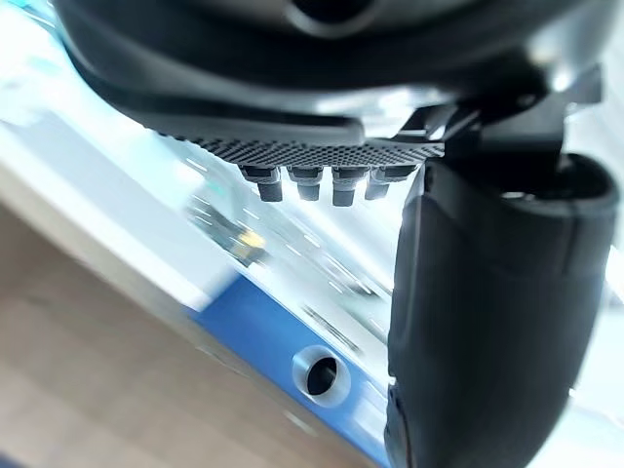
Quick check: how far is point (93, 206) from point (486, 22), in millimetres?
Just about 227 mm.
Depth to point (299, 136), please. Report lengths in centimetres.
Looks like 5.6 cm.
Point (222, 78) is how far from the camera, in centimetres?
Its depth is about 4.2 cm.
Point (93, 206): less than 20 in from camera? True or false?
true
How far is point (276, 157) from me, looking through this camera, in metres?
Looks like 0.078 m.
